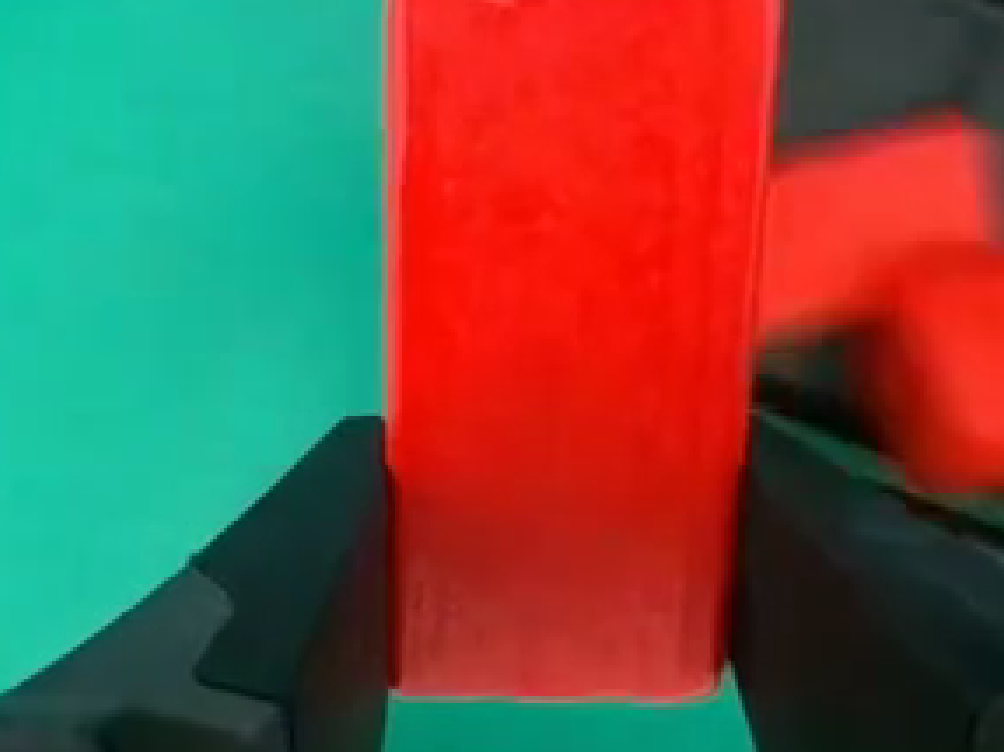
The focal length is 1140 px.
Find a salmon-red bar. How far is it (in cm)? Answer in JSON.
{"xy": [578, 82], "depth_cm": 8.5}
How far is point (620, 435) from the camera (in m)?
0.091
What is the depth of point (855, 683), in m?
0.073
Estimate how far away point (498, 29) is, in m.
0.085
